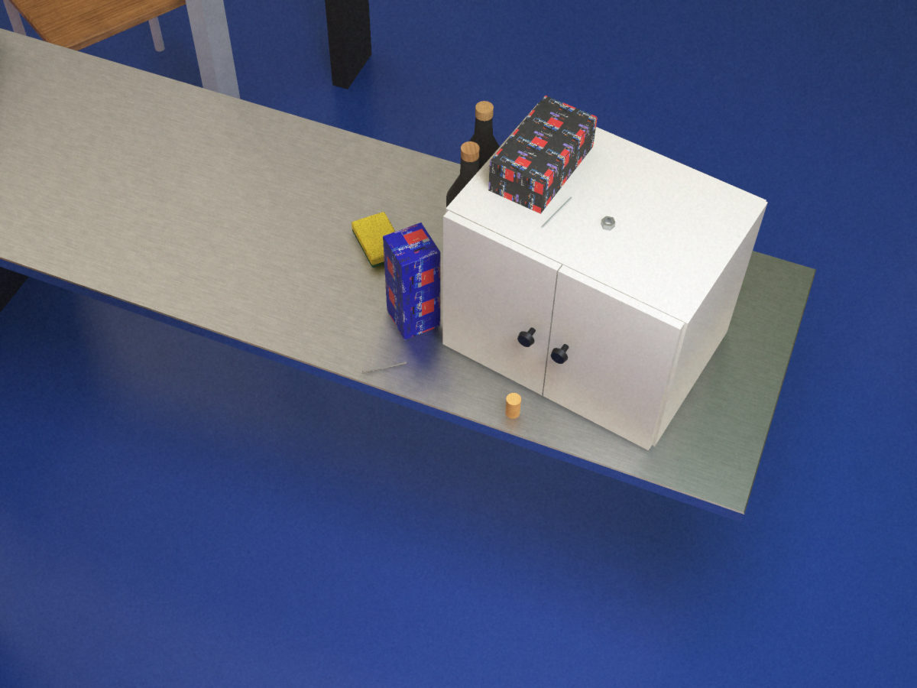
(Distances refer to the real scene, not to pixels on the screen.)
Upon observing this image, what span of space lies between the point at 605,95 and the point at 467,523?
1.460 metres

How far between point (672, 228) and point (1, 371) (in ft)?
5.935

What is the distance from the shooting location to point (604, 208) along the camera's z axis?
1.847m

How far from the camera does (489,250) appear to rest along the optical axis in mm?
1830

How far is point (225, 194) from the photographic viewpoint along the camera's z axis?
90.67 inches

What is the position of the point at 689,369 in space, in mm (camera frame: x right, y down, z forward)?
(369, 41, 1932)

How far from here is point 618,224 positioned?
1.828 metres

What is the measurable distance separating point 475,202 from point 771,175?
1.729 metres

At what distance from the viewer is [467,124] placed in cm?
344.9

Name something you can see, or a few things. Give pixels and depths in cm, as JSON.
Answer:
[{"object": "cylinder", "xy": [513, 405], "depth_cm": 197.6}, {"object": "sponge", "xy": [372, 236], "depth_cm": 221.2}]

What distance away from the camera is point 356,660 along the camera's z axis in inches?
98.12

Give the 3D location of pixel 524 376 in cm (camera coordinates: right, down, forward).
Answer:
(11.0, 5.4, 202.1)

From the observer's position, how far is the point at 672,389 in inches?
73.66

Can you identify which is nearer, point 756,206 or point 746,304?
point 756,206

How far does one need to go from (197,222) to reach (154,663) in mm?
919

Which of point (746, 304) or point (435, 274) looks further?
point (746, 304)

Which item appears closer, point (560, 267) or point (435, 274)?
point (560, 267)

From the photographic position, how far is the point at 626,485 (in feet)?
9.014
